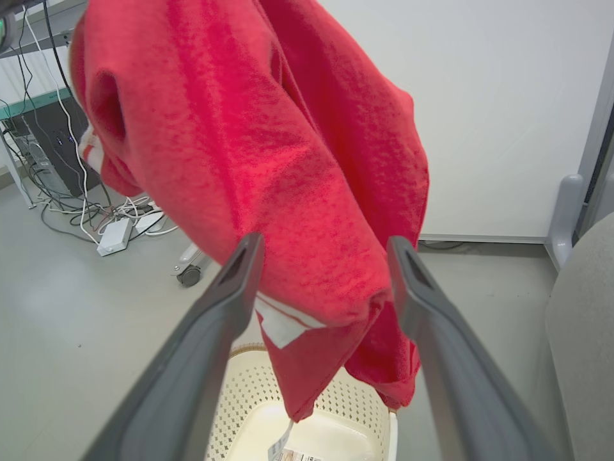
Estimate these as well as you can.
- I need the actual distance from the spot at pixel column 167, row 300 to the power strip at column 112, row 236, not the on-screen one. Use millimetres.
= 526
- The power strip at column 112, row 236: how much farther than the spot at pixel column 543, row 85 (millimetres)?
= 721
- what is distance of the spot at pixel column 555, row 140 to the camera
Use millimetres.
= 571
